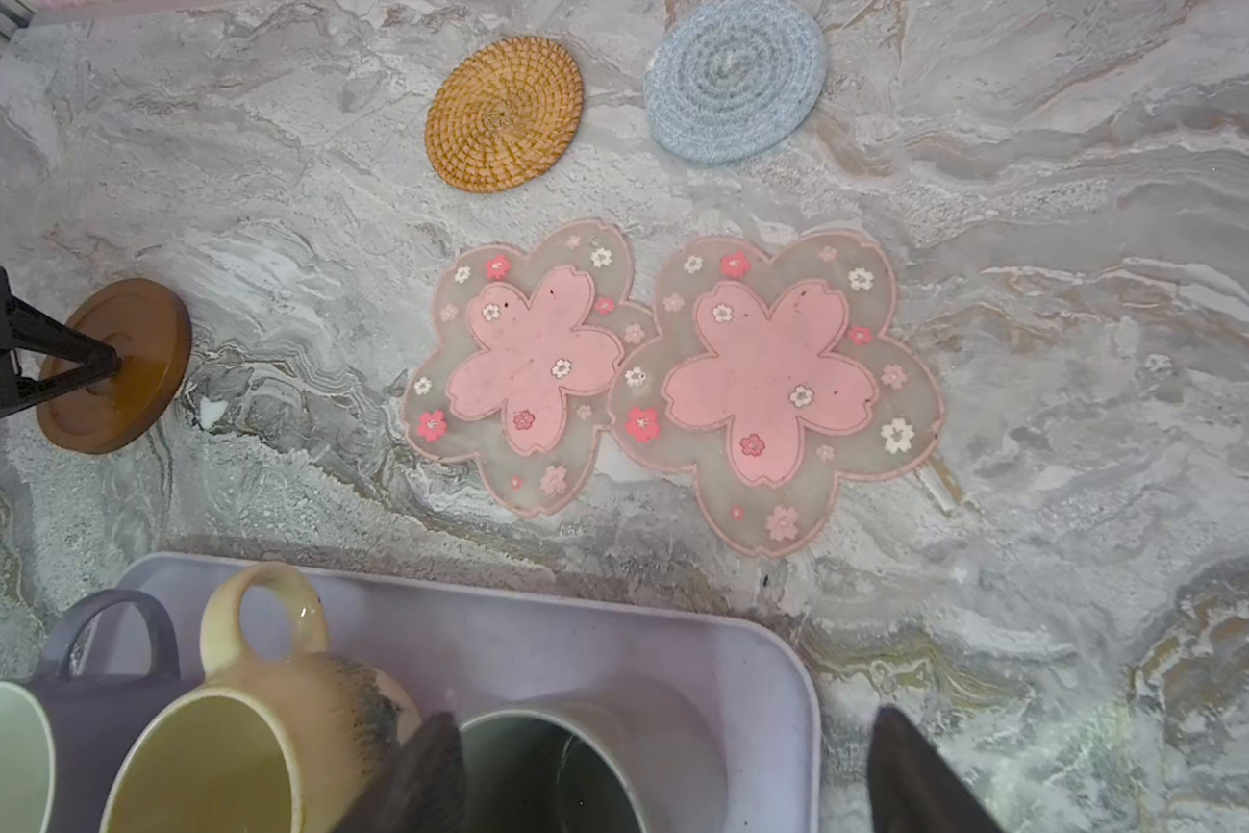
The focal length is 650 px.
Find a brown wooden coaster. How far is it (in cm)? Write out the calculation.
Pixel: (510, 100)
Edge pixels: (427, 151), (581, 78)
Span in pixels = sqrt((581 - 427)**2 + (151 - 78)**2) = 170 px
Real span ~ 10.6 cm
Distance from the camera = focal length * real span / span in pixels = 650 * 10.6 / 170 = 40.5 cm
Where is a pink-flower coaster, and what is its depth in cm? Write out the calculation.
Pixel: (772, 397)
Edge pixels: (646, 464), (895, 290)
Span in pixels = sqrt((895 - 646)**2 + (464 - 290)**2) = 304 px
Real span ~ 14.3 cm
Distance from the camera = focal length * real span / span in pixels = 650 * 14.3 / 304 = 30.6 cm
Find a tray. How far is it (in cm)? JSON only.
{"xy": [477, 649], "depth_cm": 30.7}
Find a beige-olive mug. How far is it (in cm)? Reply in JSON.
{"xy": [253, 762], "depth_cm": 26.6}
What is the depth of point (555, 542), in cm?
31.7
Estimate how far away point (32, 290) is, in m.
0.473
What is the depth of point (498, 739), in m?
0.205
